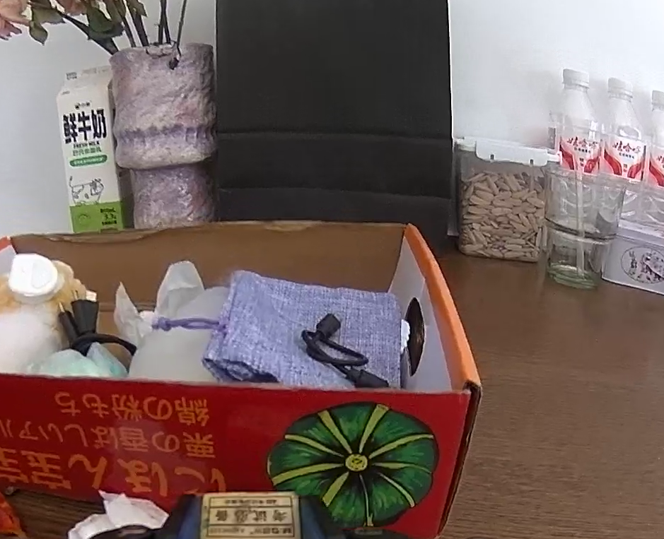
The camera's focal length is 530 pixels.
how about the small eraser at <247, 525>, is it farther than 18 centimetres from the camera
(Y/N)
N

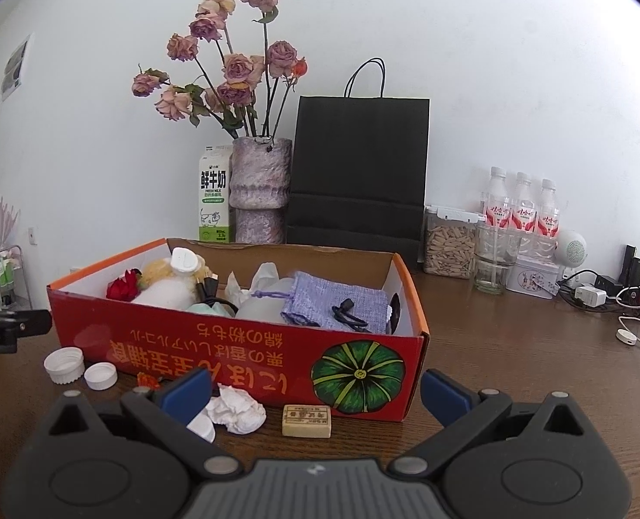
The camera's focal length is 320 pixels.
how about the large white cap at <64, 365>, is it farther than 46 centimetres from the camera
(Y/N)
N

